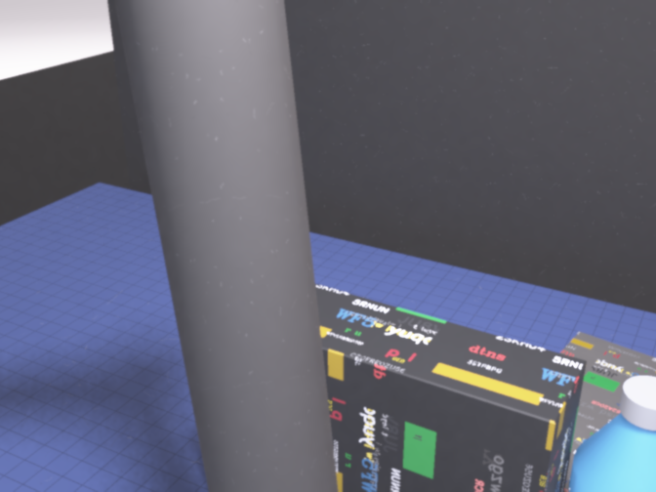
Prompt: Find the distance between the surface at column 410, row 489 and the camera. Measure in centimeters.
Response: 44 cm

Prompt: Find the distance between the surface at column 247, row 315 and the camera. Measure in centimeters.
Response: 25 cm

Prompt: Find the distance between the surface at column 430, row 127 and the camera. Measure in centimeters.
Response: 94 cm

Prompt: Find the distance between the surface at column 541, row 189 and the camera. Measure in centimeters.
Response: 90 cm

